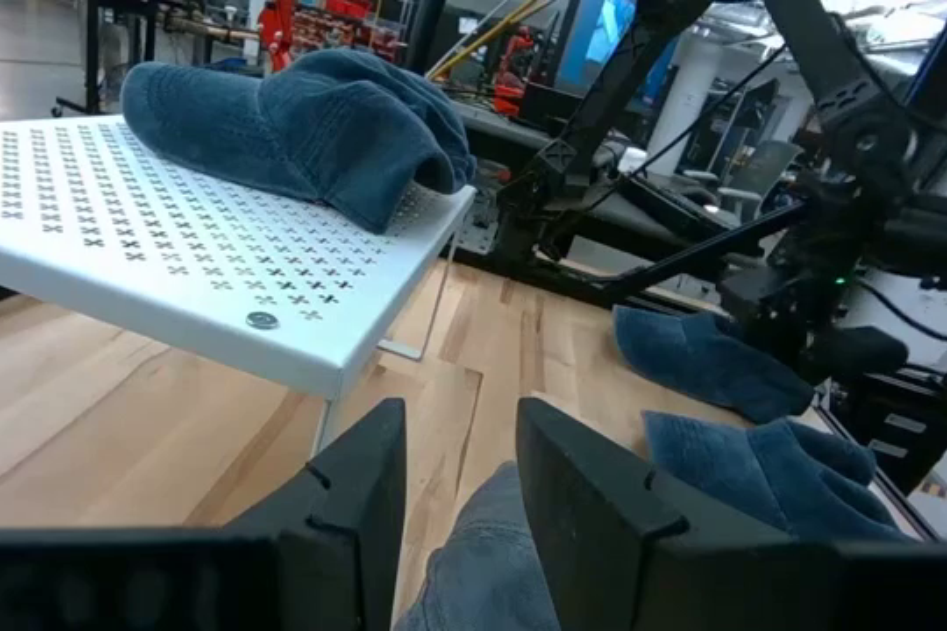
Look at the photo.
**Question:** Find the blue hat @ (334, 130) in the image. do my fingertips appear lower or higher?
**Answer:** lower

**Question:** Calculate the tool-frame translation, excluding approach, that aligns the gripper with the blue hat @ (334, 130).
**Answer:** 0.051 meters left, 0.048 meters up

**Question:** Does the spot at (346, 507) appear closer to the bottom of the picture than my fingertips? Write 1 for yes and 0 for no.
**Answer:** 1

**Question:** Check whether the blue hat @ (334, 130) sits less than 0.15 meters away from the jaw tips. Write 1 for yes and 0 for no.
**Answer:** 0

